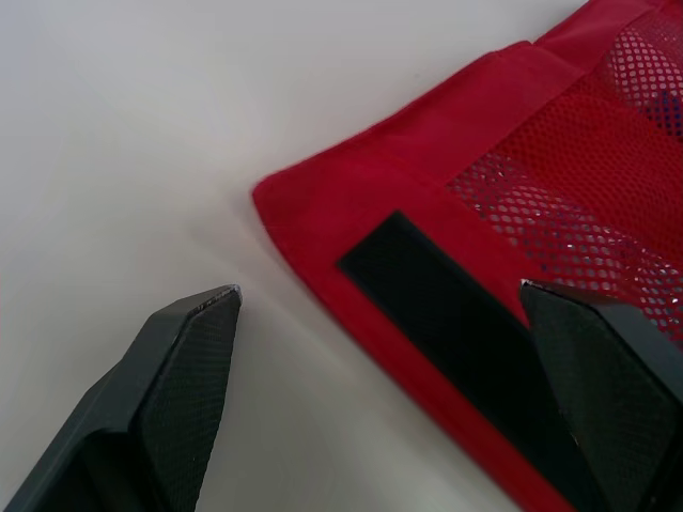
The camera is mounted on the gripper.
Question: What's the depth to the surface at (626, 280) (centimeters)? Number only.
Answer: 12.0

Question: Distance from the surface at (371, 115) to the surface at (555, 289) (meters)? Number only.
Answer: 0.080

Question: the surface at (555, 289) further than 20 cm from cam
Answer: no

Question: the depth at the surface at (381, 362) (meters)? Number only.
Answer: 0.101

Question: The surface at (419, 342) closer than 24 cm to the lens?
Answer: yes

